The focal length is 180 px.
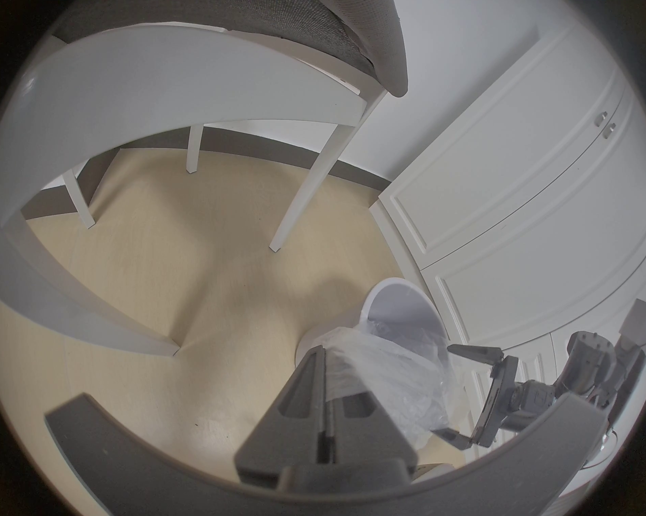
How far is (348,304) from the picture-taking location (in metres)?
0.504

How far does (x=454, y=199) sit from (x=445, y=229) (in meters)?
0.115

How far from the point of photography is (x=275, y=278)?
0.424m

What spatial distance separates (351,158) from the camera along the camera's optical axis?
786 millimetres

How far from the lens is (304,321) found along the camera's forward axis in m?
0.406

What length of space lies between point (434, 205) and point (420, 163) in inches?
7.58

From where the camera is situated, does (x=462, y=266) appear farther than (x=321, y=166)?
Yes

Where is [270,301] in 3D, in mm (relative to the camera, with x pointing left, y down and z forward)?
(121, 101, 389)

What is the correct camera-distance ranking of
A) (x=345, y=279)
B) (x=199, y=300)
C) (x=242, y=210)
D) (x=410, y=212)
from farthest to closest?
(x=410, y=212) → (x=345, y=279) → (x=242, y=210) → (x=199, y=300)

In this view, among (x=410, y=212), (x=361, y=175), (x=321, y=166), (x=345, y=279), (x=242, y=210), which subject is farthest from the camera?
(x=361, y=175)

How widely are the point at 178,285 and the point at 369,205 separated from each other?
0.855 m

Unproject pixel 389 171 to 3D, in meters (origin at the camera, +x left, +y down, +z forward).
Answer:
(-0.397, -0.518, 0.944)

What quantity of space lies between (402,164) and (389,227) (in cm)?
46.7

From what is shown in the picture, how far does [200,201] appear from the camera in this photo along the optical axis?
0.408m

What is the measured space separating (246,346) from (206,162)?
0.580 meters

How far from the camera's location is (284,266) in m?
0.455

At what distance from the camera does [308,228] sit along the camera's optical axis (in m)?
0.574

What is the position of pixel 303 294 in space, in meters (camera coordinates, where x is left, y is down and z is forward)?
(0.050, 0.094, 0.443)

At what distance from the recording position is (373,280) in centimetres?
61.5

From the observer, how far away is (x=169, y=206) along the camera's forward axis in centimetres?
35.3

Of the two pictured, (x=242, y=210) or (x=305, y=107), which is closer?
(x=305, y=107)

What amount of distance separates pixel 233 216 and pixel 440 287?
736 mm

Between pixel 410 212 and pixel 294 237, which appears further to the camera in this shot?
pixel 410 212
